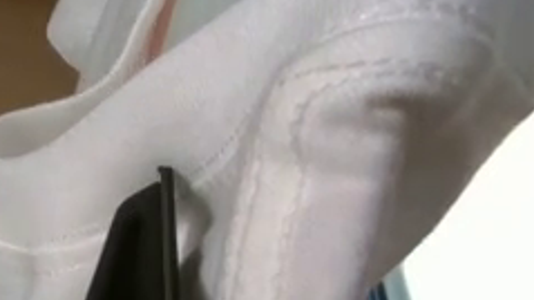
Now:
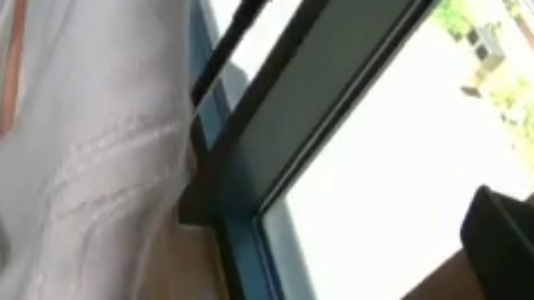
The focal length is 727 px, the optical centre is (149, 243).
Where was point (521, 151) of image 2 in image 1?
out of view
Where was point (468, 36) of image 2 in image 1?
out of view
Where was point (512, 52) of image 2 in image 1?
out of view
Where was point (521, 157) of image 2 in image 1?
out of view
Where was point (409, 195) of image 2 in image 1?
[528, 232]
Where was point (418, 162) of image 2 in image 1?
out of view
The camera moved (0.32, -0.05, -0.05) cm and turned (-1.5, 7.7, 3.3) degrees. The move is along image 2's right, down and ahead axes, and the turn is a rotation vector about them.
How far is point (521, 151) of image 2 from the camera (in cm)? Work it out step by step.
In image 1: out of view, so can't triangulate
Depth ≈ 105.5 cm
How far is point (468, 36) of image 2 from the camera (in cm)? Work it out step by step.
In image 1: out of view, so can't triangulate
Depth ≈ 114.8 cm
